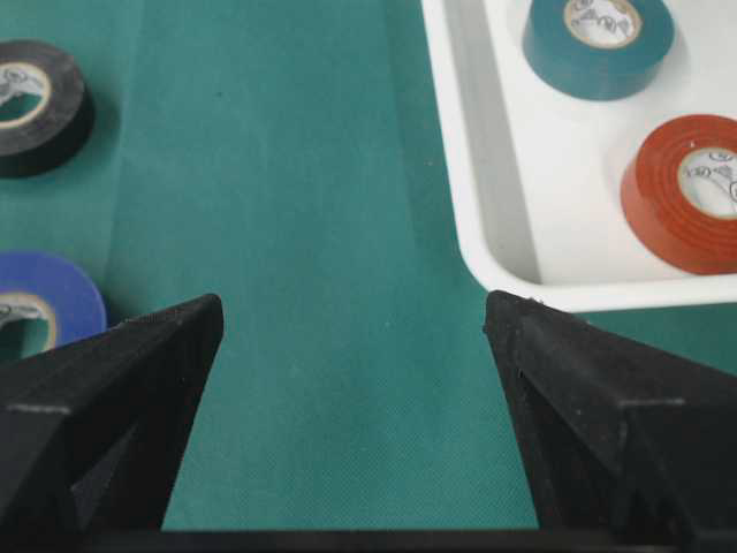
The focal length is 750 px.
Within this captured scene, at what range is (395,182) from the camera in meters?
0.341

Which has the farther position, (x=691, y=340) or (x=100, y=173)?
(x=100, y=173)

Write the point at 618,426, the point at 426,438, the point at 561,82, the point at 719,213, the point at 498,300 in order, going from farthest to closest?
the point at 561,82 > the point at 719,213 > the point at 426,438 > the point at 498,300 > the point at 618,426

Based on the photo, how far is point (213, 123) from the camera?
353mm

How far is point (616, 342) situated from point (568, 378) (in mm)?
13

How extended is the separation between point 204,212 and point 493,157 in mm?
135

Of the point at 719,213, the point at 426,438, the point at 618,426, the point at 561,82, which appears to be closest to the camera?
the point at 618,426

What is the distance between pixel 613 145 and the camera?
0.353m

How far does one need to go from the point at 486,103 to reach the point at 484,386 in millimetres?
143

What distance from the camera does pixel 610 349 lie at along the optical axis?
0.110m

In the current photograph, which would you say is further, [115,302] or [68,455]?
[115,302]

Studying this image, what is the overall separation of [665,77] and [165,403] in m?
0.329

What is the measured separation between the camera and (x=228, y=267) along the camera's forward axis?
1.049ft

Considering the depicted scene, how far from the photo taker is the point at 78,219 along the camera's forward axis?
32.8 centimetres

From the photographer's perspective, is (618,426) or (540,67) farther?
(540,67)

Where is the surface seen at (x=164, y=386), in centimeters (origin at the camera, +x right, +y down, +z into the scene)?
(-3.4, 1.7, 12.7)

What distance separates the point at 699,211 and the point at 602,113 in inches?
2.93

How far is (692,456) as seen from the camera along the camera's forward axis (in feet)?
0.257

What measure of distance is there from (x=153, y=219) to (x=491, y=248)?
5.83 inches

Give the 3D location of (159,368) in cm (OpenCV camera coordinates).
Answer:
(-3.3, 1.3, 12.3)

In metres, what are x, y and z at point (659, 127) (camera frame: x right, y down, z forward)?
(0.132, -0.072, 0.335)

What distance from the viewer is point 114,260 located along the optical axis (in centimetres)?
32.0

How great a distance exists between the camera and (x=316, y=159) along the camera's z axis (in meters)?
0.345
